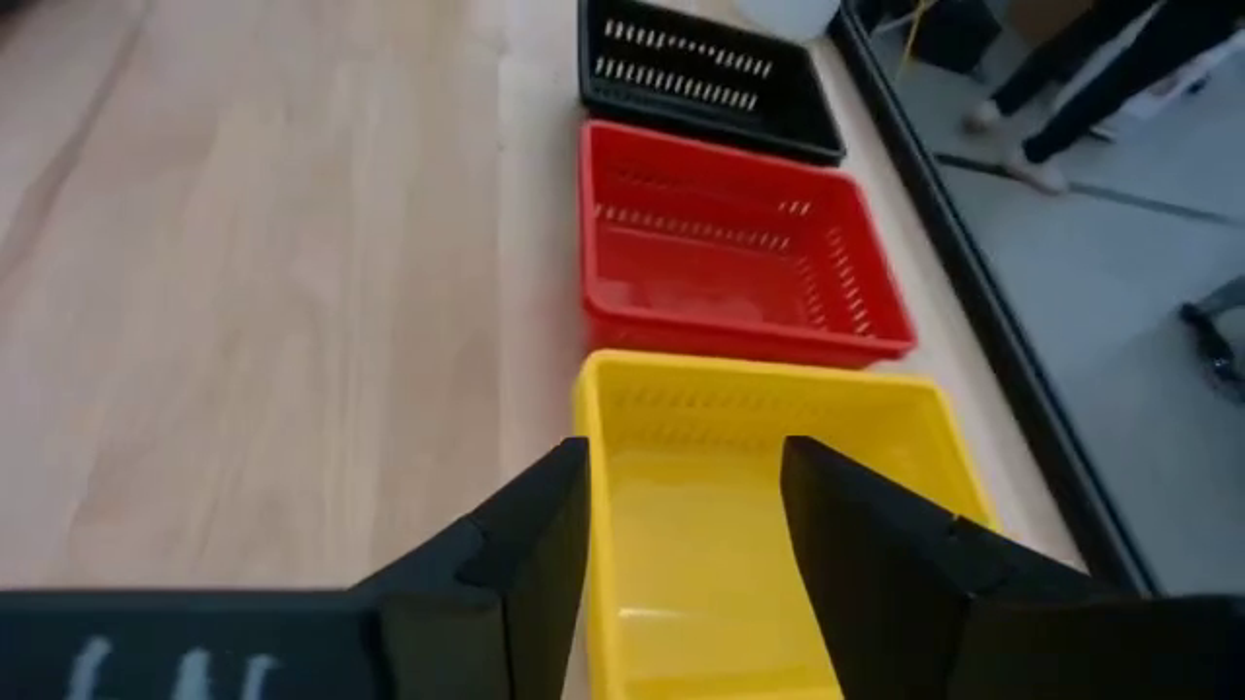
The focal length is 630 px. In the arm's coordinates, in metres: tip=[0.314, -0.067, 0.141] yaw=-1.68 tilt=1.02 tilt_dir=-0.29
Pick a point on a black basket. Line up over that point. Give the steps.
Black basket: pixel (685, 76)
Going straight down, the gripper lands at: (538, 642)
Error right in the image ≈ 0.065 m
Error up in the image ≈ 0.342 m
Image right, in the arm's axes = (cos(yaw), sin(yaw)) = (cos(-1.68), sin(-1.68)) = (-0.109, -0.994)
Image up, in the arm's axes = (-sin(yaw), cos(yaw)) = (0.994, -0.109)
Move = error right × image right + error up × image up = 0.065 × (-0.109, -0.994) + 0.342 × (0.994, -0.109) = (0.333, -0.102) m
New position = tip + move = (0.314, -0.067) + (0.333, -0.102) = (0.647, -0.169) m
Distance to move = √(0.333² + (-0.102)²) = 0.348 m
Lined up before moving (within 0.02 m)? 0.348 ≥ 0.02, so no
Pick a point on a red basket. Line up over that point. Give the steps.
Red basket: pixel (732, 265)
Going straight down, the gripper lands at: (538, 642)
Error right in the image ≈ 0.091 m
Error up in the image ≈ 0.197 m
Image right, in the arm's axes = (cos(yaw), sin(yaw)) = (cos(-1.68), sin(-1.68)) = (-0.109, -0.994)
Image up, in the arm's axes = (-sin(yaw), cos(yaw)) = (0.994, -0.109)
Move = error right × image right + error up × image up = 0.091 × (-0.109, -0.994) + 0.197 × (0.994, -0.109) = (0.186, -0.112) m
New position = tip + move = (0.314, -0.067) + (0.186, -0.112) = (0.500, -0.179) m
Distance to move = √(0.186² + (-0.112)²) = 0.217 m
Lined up before moving (within 0.02 m)? 0.217 ≥ 0.02, so no
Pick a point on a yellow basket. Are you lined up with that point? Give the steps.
Yellow basket: pixel (703, 625)
Going straight down, the gripper lands at: (538, 642)
Error right in the image ≈ 0.062 m
Error up in the image ≈ 0.009 m
Image right, in the arm's axes = (cos(yaw), sin(yaw)) = (cos(-1.68), sin(-1.68)) = (-0.109, -0.994)
Image up, in the arm's axes = (-sin(yaw), cos(yaw)) = (0.994, -0.109)
Move = error right × image right + error up × image up = 0.062 × (-0.109, -0.994) + 0.009 × (0.994, -0.109) = (0.002, -0.063) m
New position = tip + move = (0.314, -0.067) + (0.002, -0.063) = (0.316, -0.130) m
Distance to move = √(0.002² + (-0.063)²) = 0.063 m
Lined up (within 0.02 m)? 0.063 ≥ 0.02, so no
